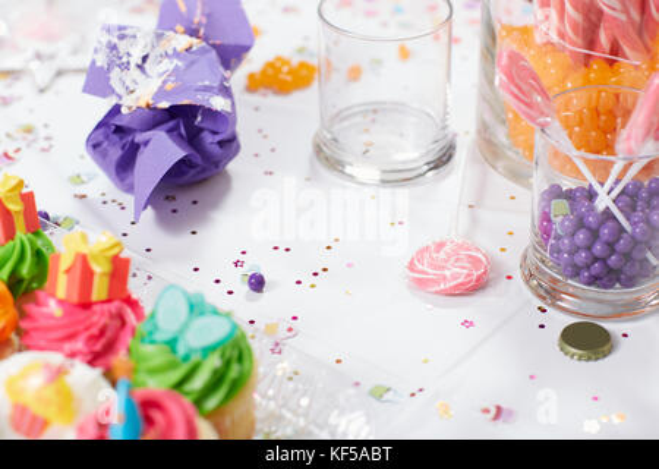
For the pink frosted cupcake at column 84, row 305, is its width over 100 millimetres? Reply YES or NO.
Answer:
NO
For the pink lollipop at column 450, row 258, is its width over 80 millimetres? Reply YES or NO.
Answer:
NO
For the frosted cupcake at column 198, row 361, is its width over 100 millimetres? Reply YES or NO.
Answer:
NO
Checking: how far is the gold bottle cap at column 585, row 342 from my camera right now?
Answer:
86.2 centimetres
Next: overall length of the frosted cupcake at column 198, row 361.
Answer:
8.2 centimetres
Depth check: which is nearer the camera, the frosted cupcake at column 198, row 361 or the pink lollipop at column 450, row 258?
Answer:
the frosted cupcake
